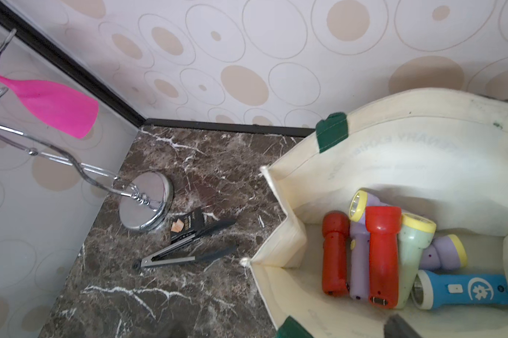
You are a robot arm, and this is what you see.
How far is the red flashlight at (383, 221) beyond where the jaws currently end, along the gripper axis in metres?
0.203
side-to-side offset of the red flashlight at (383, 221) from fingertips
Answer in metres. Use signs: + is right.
0.123
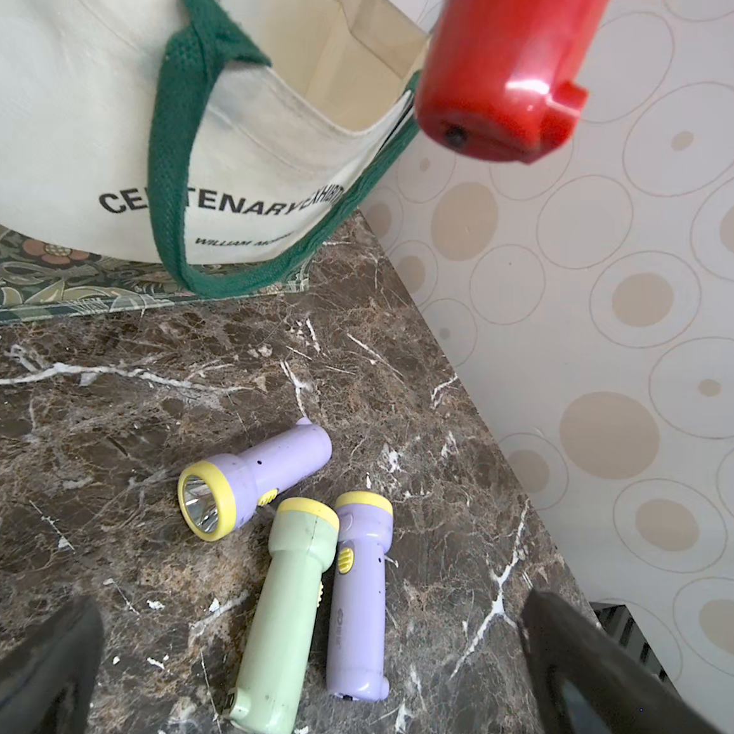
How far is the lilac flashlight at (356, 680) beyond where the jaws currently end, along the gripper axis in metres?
0.090
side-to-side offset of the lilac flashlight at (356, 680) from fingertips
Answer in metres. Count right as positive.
0.028
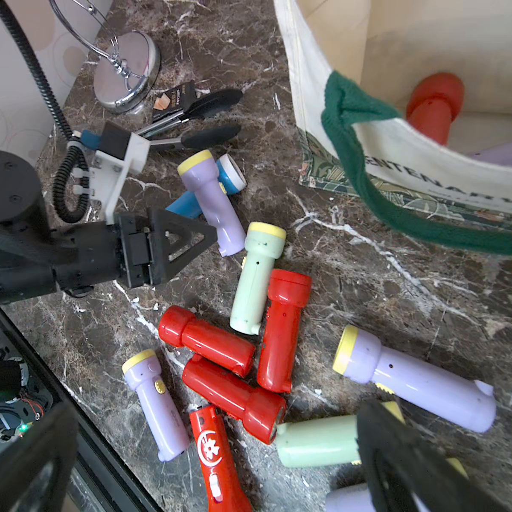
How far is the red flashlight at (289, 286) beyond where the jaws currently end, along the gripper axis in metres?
0.196
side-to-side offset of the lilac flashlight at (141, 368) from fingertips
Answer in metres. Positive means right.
-0.096
